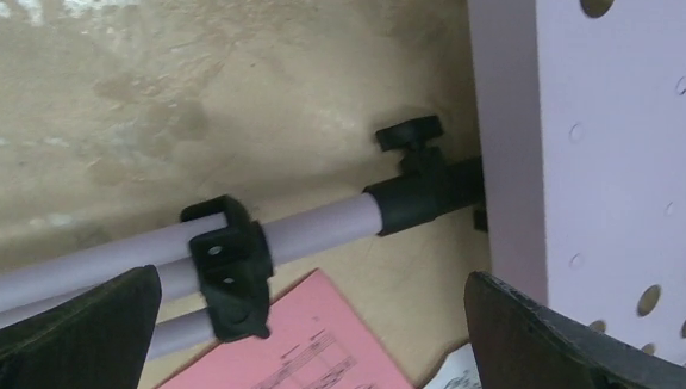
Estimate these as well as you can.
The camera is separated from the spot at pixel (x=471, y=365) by 31 cm.
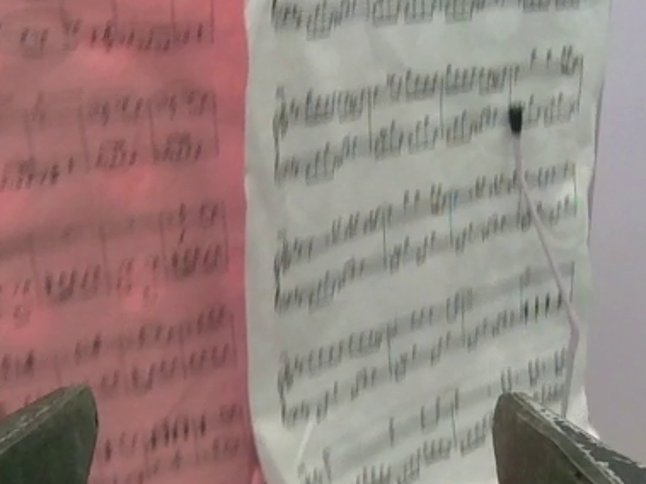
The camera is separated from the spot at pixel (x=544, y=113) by 35 cm.
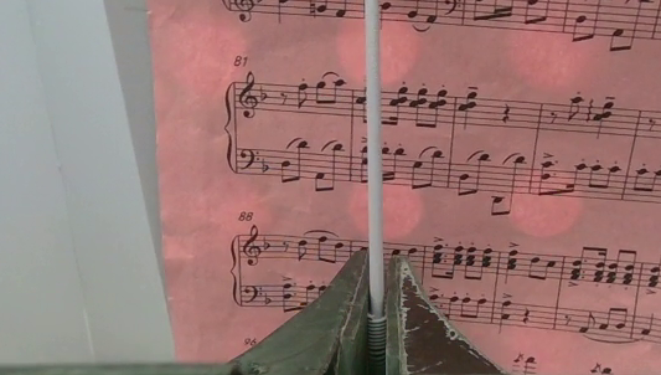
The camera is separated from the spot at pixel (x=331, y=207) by 17 cm.
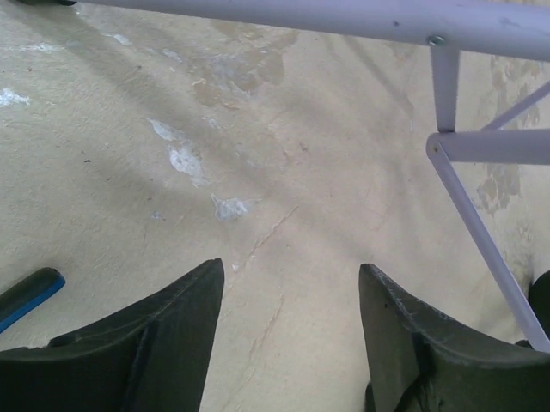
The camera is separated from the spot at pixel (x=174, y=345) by 9 cm.
